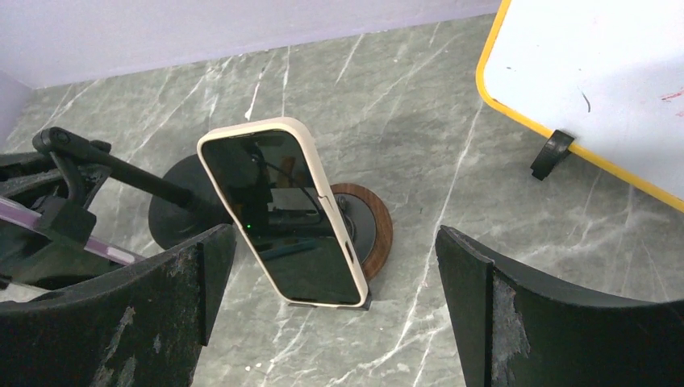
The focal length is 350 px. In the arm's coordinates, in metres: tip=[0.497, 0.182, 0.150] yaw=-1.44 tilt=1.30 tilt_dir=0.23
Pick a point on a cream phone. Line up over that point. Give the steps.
Cream phone: pixel (260, 159)
Spot straight below the gripper: (405, 285)
Offset right in the picture ≈ -0.055 m
Offset up in the picture ≈ 0.056 m
Picture right, in the arm's axes = (cos(yaw), sin(yaw)) = (cos(-1.44), sin(-1.44)) = (0.130, -0.991)
Picture up, in the arm's axes = (-sin(yaw), cos(yaw)) = (0.991, 0.130)
Move = offset right * picture right + offset up * picture up = -0.055 * (0.130, -0.991) + 0.056 * (0.991, 0.130) = (0.048, 0.062) m
Goal = tip + move = (0.497, 0.182) + (0.048, 0.062) = (0.545, 0.244) m
Length of the move = sqrt(0.048^2 + 0.062^2) = 0.078 m
Lined up before the move (within 0.02 m)? 0.078 >= 0.02, so no
